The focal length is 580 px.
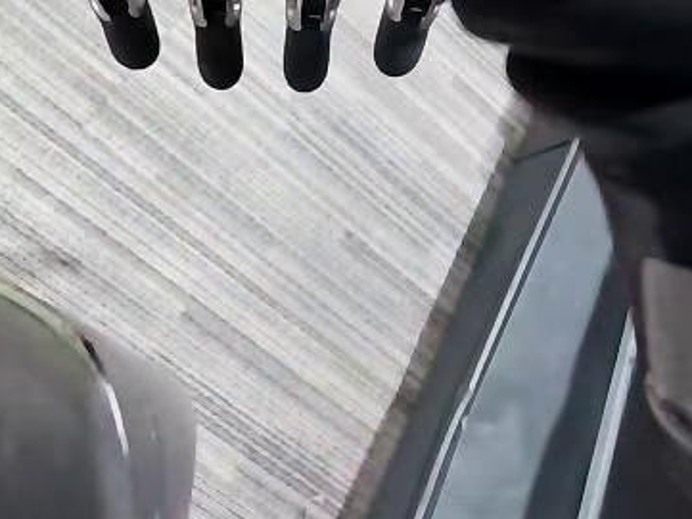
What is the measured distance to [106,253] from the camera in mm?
567

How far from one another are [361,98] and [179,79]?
0.253 m

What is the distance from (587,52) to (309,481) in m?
0.629

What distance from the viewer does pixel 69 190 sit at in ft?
1.832

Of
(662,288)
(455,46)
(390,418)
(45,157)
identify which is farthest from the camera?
(455,46)

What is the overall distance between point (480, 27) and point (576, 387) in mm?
657

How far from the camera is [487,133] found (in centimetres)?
89.5

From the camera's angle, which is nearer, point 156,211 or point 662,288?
point 662,288

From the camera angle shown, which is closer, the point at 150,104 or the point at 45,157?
the point at 45,157

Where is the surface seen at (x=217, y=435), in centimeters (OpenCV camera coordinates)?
(-13.0, 17.7, 59.3)

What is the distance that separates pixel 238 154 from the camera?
26.30 inches

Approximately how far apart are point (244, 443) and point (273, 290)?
163mm

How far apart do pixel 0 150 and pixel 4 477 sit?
20.09 inches

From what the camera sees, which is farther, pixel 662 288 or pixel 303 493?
pixel 303 493

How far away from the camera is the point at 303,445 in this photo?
0.641 m

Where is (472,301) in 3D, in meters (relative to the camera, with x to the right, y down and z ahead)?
(0.153, 0.050, 0.742)

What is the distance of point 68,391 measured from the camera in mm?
141

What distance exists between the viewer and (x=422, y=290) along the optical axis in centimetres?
77.2

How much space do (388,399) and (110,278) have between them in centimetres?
34.8

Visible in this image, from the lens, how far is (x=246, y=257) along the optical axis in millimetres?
649

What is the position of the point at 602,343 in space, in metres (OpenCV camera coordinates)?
(0.286, 0.092, 0.703)

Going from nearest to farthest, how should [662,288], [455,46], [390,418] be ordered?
[662,288] → [390,418] → [455,46]

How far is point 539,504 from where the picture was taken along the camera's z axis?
0.612m
